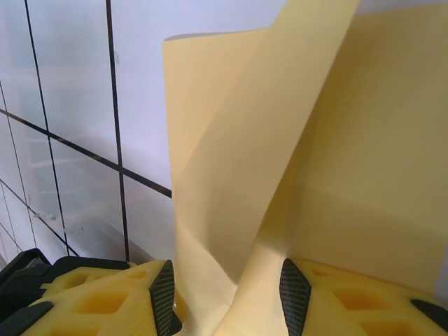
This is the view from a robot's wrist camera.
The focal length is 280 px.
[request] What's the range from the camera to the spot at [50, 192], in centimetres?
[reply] I'd say 23.6 cm.
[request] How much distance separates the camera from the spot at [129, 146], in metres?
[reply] 0.137 m.
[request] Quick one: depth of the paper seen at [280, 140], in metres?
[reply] About 0.082 m from the camera.
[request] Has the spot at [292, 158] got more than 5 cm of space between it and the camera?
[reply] yes
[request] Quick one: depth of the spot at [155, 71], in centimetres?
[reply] 11.2 cm from the camera.
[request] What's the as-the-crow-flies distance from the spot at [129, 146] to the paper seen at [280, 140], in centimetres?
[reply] 8.4 cm
